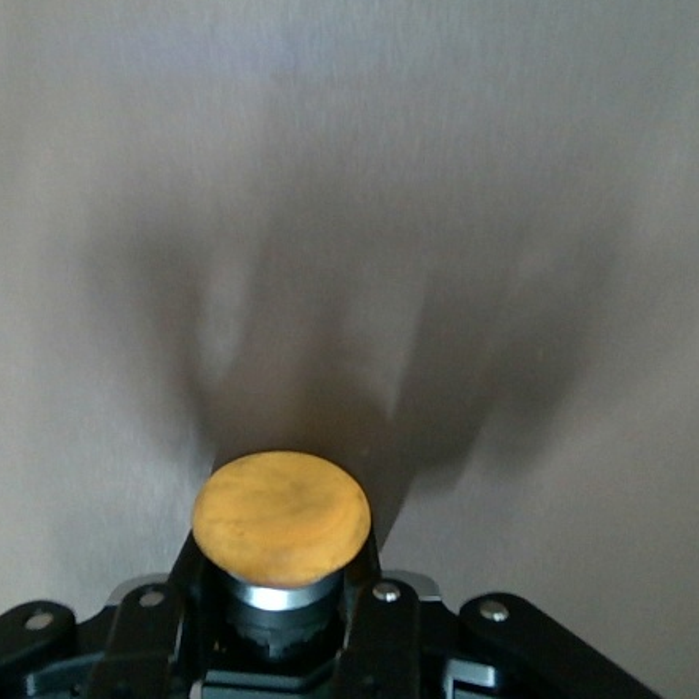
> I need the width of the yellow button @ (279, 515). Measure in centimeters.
3.9 cm wide.
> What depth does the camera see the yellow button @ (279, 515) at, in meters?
It's 0.134 m away.
